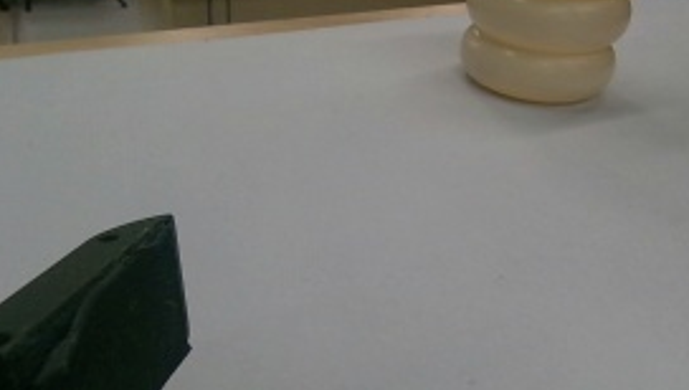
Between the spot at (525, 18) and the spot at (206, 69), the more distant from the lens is the spot at (206, 69).
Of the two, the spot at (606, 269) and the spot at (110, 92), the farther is the spot at (110, 92).
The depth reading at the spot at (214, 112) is 32 centimetres.
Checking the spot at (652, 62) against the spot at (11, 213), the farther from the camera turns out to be the spot at (652, 62).
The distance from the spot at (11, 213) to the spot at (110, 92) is 13 centimetres.
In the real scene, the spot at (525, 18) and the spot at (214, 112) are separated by 19 centimetres, point to point.
